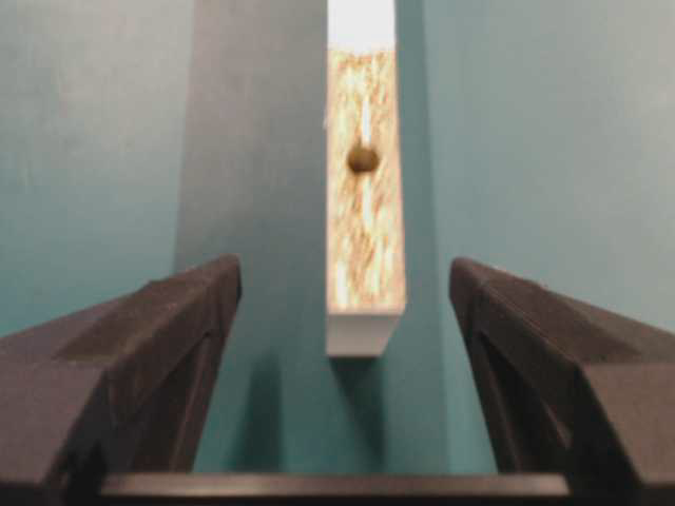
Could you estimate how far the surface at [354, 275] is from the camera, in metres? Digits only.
0.133
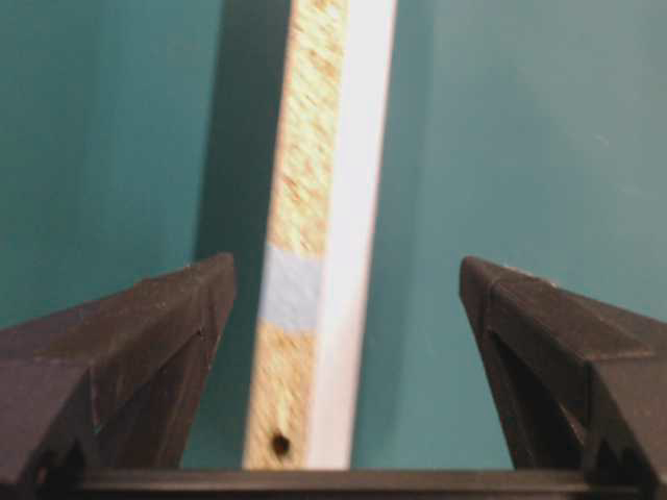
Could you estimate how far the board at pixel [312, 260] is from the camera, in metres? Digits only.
0.161
